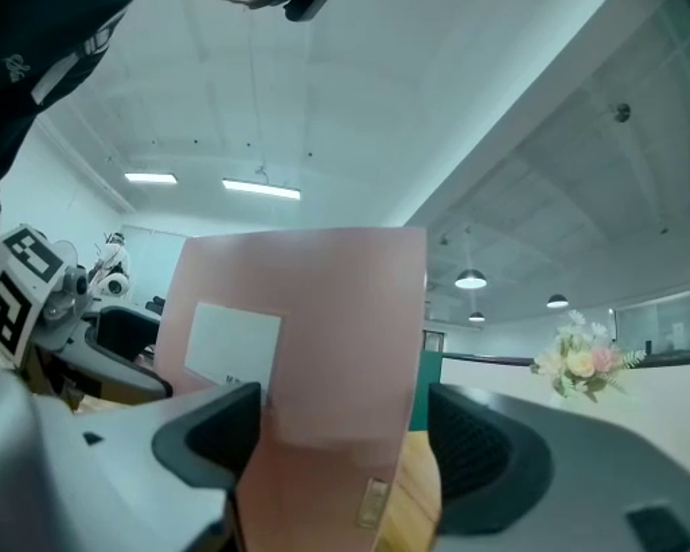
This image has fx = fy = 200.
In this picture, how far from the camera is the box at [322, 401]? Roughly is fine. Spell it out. nine centimetres
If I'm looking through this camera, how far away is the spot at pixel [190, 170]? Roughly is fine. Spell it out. three hundred thirty-two centimetres
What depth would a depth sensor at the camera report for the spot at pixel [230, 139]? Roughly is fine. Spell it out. two hundred seventy-six centimetres
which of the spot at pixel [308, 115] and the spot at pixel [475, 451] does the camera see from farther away the spot at pixel [308, 115]
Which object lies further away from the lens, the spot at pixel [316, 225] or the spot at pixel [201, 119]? the spot at pixel [316, 225]
